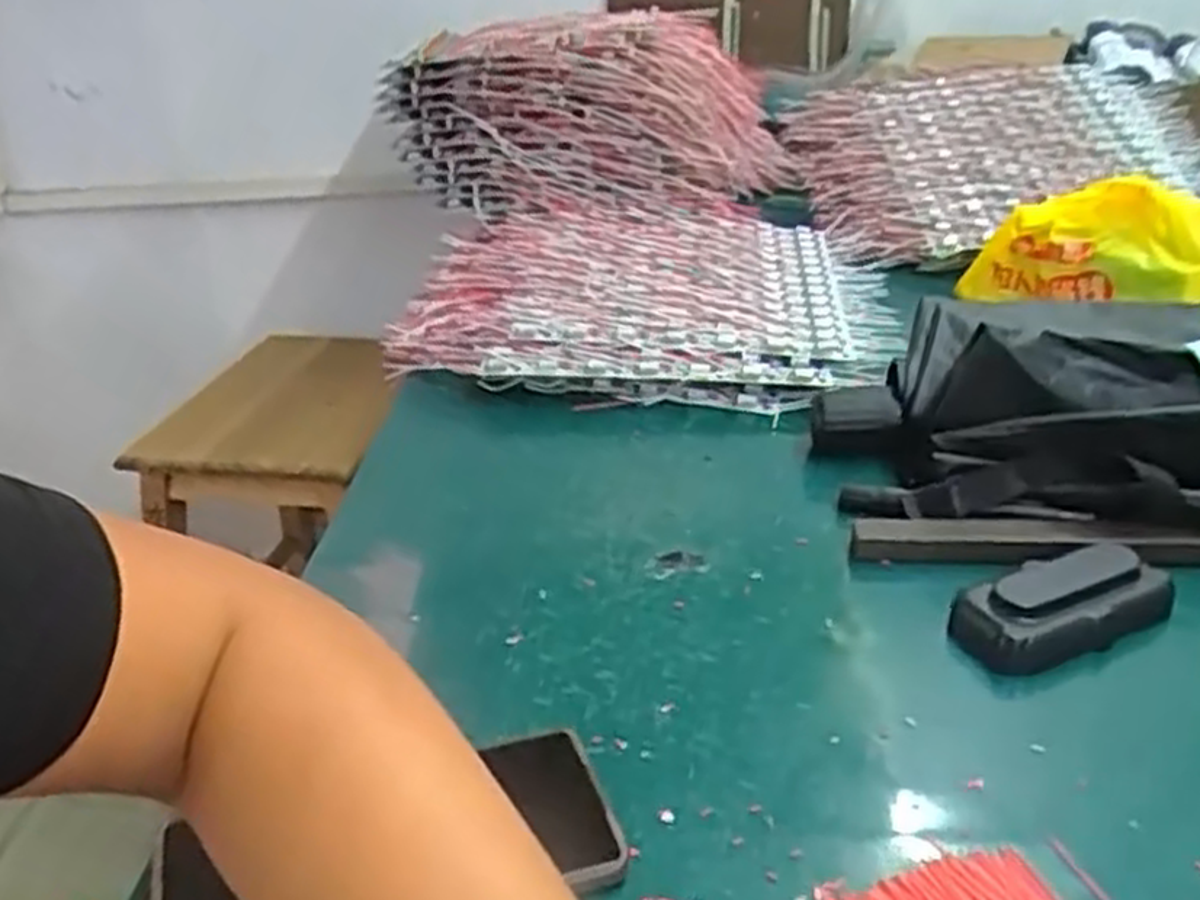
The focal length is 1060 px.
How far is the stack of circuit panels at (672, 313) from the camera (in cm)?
86.3
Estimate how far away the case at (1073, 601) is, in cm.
50.6
